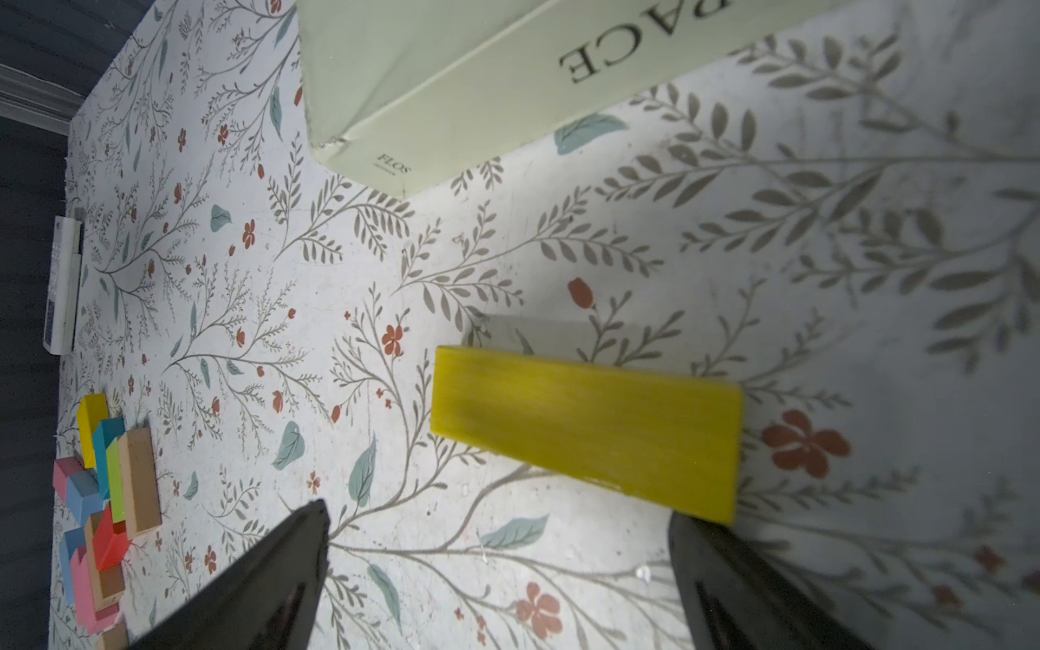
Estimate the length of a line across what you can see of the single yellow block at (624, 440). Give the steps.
Actual span ≈ 8.8 cm
Endpoints: (431, 414), (740, 456)
Span in the image = √((740 − 431)² + (456 − 414)²) = 312 px
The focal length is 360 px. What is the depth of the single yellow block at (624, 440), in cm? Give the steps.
Distance = focal length × actual span / span in the image = 360 × 8.8 / 312 = 10.2 cm
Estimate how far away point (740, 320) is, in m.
0.092
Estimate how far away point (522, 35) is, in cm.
8.6
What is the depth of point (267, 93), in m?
0.222
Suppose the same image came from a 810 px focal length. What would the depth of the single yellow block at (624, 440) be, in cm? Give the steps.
Distance = focal length × actual span / span in the image = 810 × 8.8 / 312 = 22.8 cm
